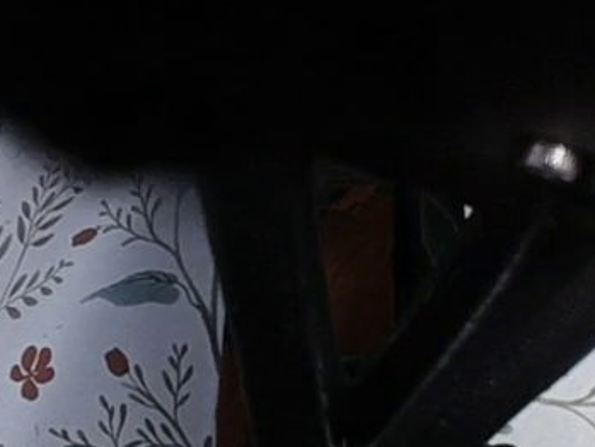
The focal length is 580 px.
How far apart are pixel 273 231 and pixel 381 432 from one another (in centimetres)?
3.0

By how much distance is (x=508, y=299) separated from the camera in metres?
0.062

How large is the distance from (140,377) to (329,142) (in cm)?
11.7

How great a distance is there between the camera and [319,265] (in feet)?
0.211

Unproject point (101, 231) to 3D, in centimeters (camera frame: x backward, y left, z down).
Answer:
(-18.4, 6.4, 0.2)

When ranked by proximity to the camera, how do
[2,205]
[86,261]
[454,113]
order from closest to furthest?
[454,113] → [86,261] → [2,205]

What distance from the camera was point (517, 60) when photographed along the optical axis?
1.96 inches

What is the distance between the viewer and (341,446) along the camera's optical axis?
0.242 ft

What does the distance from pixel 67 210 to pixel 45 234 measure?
0.011 metres

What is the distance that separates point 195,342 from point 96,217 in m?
0.062

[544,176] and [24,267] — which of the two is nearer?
[544,176]

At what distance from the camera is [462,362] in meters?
0.065

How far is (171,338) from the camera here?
157 mm

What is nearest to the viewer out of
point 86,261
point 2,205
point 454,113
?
point 454,113

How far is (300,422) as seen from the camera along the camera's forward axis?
0.232 ft

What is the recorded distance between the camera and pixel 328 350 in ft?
0.227

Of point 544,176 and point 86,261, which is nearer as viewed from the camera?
point 544,176

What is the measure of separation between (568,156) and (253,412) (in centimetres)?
4.8

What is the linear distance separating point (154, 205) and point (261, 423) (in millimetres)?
126

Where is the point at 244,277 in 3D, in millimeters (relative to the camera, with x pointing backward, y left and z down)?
(-63, 6, 6)

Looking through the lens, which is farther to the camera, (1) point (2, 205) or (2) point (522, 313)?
(1) point (2, 205)

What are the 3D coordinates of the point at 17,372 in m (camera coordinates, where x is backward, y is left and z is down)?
(-0.159, 0.086, 0.044)

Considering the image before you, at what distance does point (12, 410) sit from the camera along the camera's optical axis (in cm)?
15.2
